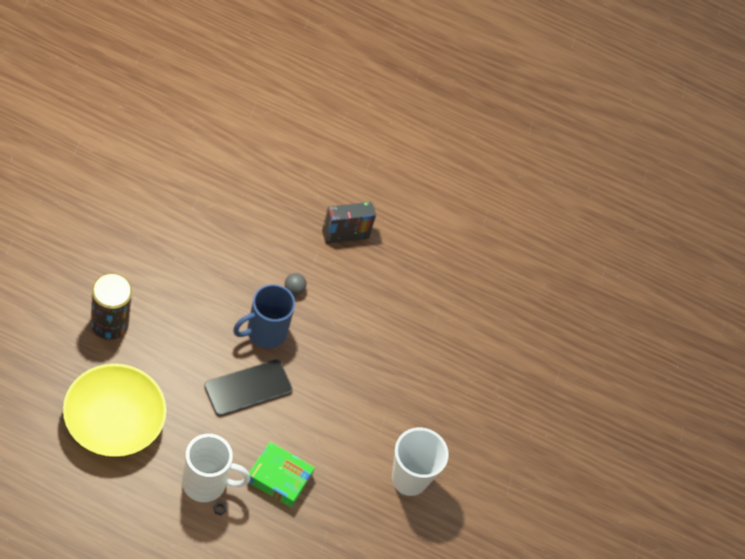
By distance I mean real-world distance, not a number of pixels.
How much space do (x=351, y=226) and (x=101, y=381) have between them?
53.6cm

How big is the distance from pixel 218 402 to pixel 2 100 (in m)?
0.72

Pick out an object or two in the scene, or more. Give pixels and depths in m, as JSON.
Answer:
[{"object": "mug", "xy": [268, 317], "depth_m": 3.086}, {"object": "box", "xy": [348, 223], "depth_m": 3.137}]

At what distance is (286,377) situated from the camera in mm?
3028

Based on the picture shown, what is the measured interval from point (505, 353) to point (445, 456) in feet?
1.03

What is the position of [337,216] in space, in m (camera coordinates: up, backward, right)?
(0.112, -3.120, -0.062)

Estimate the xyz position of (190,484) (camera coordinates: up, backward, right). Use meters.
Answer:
(-0.334, -2.856, -0.297)

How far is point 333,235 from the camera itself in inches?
124.53

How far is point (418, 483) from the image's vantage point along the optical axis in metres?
2.90

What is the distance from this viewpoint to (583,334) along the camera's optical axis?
10.434 ft

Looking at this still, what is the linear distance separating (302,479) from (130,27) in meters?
0.99

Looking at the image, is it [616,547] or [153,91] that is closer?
[616,547]

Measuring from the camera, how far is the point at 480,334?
10.318ft

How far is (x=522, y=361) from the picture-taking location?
10.270 feet

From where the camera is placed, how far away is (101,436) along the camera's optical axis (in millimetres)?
2921

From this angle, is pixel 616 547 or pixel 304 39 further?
pixel 304 39

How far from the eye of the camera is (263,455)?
2925mm

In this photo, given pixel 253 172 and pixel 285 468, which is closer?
pixel 285 468
